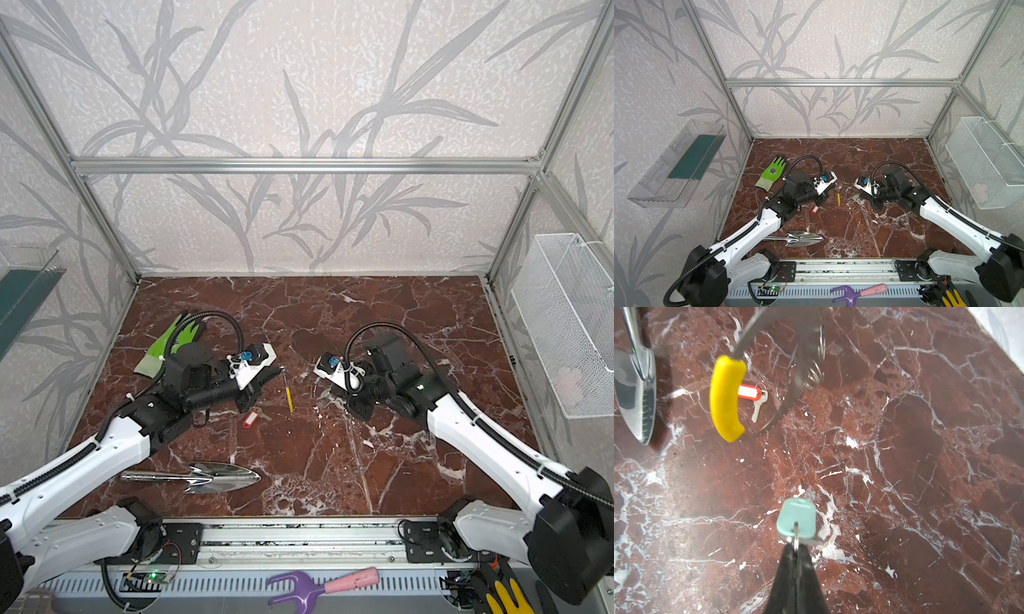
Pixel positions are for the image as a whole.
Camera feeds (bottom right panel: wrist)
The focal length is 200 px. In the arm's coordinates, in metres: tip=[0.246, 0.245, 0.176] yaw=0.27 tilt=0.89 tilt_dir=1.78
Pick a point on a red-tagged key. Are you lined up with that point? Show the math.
Red-tagged key: at (752, 392)
Going straight down, the gripper lands at: (780, 542)
Offset right in the image ≈ -0.049 m
Offset up in the image ≈ 0.195 m
Image right, in the arm's axes = (cos(yaw), sin(yaw)) = (cos(0.27), sin(0.27)) = (0.964, 0.267)
Image up, in the arm's axes = (-sin(yaw), cos(yaw)) = (-0.267, 0.964)
Move = offset right * image right + offset up * image up = -0.049 * (0.964, 0.267) + 0.195 * (-0.267, 0.964) = (-0.099, 0.175) m
Target = tip + move = (0.246, 0.245) + (-0.099, 0.175) = (0.147, 0.420) m
Length of the move = sqrt((-0.099)^2 + 0.175^2) = 0.201 m
Lined up (within 0.02 m)? 0.201 >= 0.02, so no
